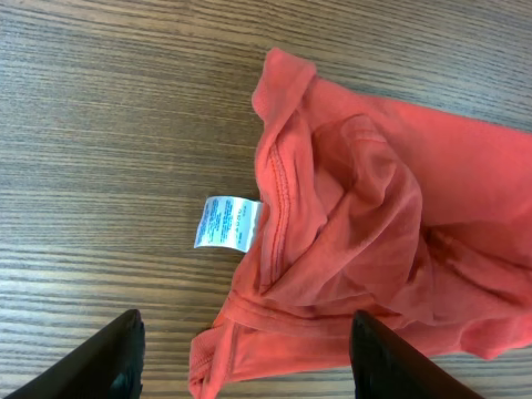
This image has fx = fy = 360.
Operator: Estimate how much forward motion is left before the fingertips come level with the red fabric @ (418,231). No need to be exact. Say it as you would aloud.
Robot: one hundred twenty-four millimetres
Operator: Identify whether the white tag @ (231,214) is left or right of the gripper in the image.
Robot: left
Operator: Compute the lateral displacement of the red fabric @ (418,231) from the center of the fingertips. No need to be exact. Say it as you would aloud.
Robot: right one hundred seven millimetres
